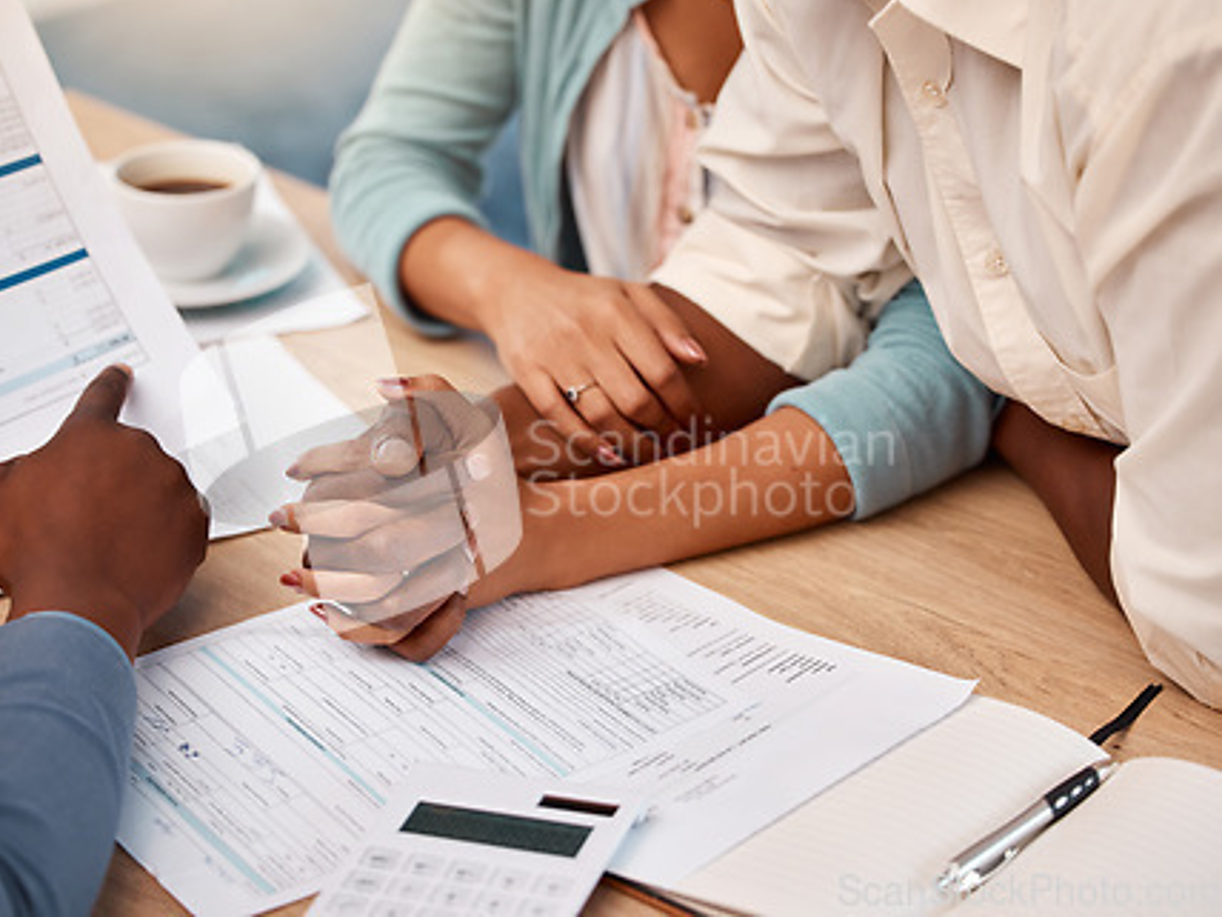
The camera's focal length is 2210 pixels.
**Question:** From this photo, how wide is the white coffee cup (feet)?
**Answer:** 0.3 ft

**Question:** From the camera's point of view, which is nearer: the white coffee cup or the black pen?
**Answer:** The black pen

**Question:** Guess how far the white saucer is from the lens. [feet]
**Answer:** 5.2 ft

**Question:** Is the black pen small enough across to fit a 0.1 ft opening? Answer yes or no.
**Answer:** Yes

